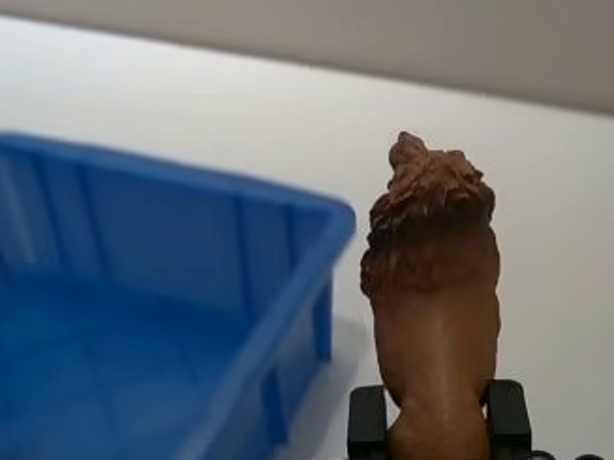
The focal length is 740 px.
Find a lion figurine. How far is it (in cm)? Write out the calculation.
Pixel: (430, 312)
Edge pixels: (376, 345), (496, 345)
Size in the image = 496 - 376 = 120 px
Real size ≈ 2.7 cm
Depth = focal length × real size / size in the image = 740 × 2.7 / 120 = 16.7 cm
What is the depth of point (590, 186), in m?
0.460
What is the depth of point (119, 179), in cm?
31.4
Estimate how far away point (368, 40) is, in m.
0.557
